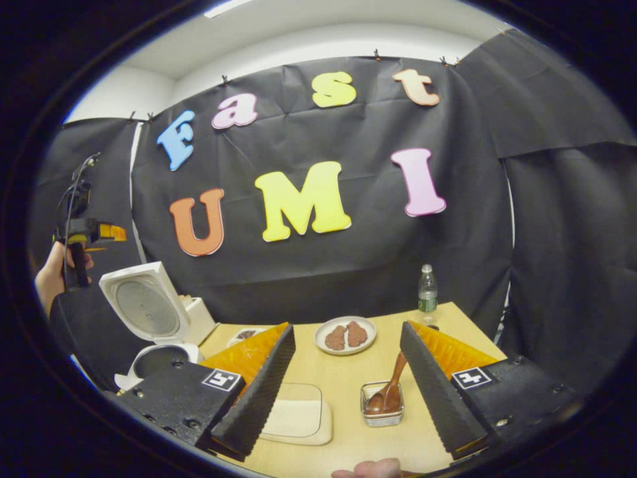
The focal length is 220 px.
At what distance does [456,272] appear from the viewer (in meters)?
0.73

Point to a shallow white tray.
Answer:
(296, 419)

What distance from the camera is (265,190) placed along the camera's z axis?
853mm

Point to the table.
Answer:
(350, 372)

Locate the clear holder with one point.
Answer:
(383, 417)

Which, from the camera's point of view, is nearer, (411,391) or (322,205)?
(411,391)

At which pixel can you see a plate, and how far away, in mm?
[345, 335], 611 mm

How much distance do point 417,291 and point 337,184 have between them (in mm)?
583

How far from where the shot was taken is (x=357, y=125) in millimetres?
800

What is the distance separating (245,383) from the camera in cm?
7.0

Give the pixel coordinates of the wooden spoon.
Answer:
(391, 392)

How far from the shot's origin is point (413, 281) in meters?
0.77

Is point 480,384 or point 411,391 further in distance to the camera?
point 411,391

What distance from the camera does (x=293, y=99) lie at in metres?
0.80

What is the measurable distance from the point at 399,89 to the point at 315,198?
2.508 ft

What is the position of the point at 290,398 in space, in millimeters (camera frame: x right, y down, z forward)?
(-84, 424, 370)

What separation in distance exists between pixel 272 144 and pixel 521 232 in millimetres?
1179

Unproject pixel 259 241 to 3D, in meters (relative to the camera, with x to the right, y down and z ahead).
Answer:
(-0.245, 0.013, 0.857)

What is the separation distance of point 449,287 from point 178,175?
1362mm

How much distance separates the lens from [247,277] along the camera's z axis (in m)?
0.86

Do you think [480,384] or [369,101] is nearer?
[480,384]

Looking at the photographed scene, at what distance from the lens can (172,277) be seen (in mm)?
878
